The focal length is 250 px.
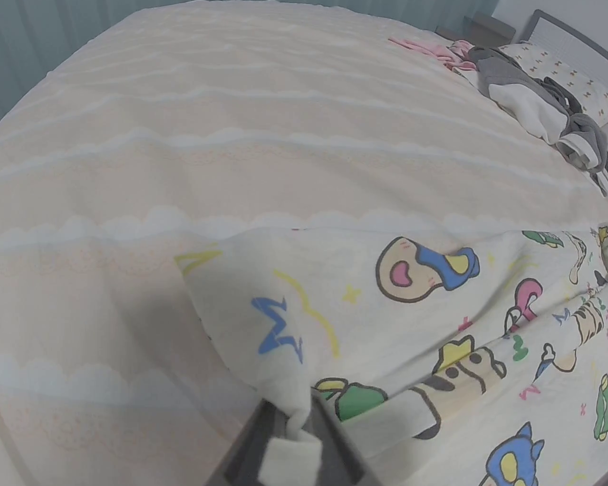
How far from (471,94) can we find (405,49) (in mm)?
205

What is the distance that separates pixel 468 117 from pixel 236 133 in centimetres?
29.3

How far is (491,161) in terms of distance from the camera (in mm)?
210

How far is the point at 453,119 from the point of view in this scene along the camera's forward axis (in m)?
0.247

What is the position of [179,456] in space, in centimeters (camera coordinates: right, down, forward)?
(-4.2, 7.2, 6.0)

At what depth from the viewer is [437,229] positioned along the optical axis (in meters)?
0.138

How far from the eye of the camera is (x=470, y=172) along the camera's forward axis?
0.608ft

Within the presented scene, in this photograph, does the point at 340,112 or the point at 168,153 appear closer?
the point at 168,153

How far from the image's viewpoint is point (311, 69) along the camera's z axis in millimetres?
256

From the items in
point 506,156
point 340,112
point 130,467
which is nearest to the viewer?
point 130,467

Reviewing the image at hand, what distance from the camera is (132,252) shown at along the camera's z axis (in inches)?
3.99

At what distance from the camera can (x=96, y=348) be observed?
7.5cm

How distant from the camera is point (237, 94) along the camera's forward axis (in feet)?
0.645

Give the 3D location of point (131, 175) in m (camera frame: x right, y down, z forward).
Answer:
(-0.104, -0.043, 0.128)

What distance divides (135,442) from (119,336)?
4.2 centimetres

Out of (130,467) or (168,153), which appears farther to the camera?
(168,153)

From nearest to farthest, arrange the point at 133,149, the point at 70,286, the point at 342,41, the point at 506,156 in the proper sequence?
the point at 70,286 < the point at 133,149 < the point at 506,156 < the point at 342,41

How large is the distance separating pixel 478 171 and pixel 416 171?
7.9 centimetres

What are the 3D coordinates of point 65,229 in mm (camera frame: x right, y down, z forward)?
(-132, -10, 102)

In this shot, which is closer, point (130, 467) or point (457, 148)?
point (130, 467)

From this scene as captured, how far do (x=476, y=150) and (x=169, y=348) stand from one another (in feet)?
0.966

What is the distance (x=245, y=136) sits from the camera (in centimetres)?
16.0

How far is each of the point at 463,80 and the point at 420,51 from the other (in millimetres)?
148
